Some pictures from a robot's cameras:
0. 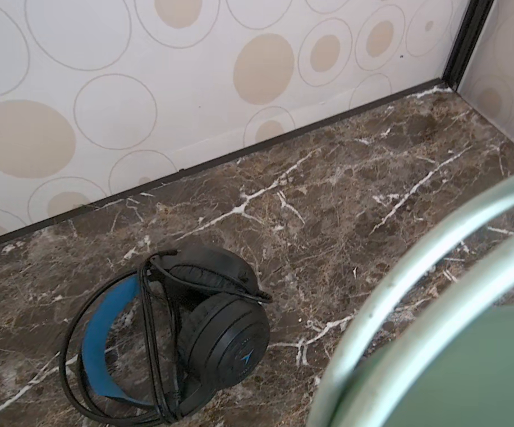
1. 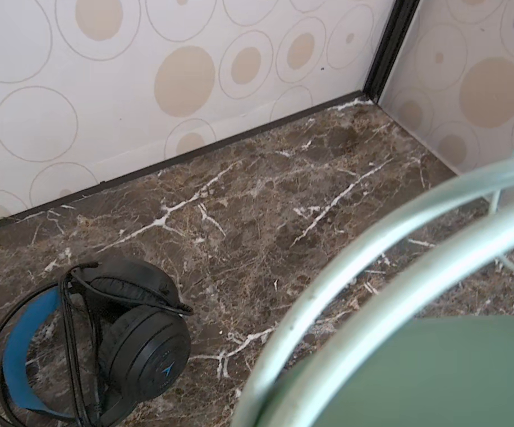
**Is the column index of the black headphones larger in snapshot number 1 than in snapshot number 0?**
No

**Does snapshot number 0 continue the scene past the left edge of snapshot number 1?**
Yes

